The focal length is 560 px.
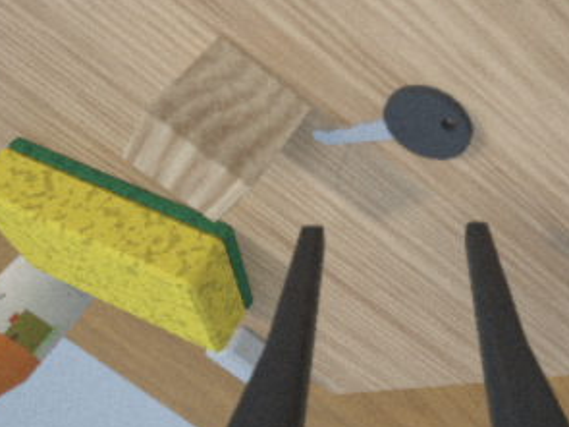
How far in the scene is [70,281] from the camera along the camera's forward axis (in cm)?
30.0

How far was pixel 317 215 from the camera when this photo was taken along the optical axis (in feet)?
0.64

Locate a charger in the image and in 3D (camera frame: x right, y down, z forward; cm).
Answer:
[240,352], at (-2.0, 7.1, 32.4)

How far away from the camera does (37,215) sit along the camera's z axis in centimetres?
24.6

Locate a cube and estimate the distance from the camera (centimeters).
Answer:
(215, 130), 13.7 centimeters

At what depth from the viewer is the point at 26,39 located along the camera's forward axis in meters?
0.20

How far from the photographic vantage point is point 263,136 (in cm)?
14.1

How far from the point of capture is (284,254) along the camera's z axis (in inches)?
9.14

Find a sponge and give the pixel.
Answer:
(116, 242)

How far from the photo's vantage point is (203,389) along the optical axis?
21.31 inches

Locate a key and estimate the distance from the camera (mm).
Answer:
[411, 124], 129 mm
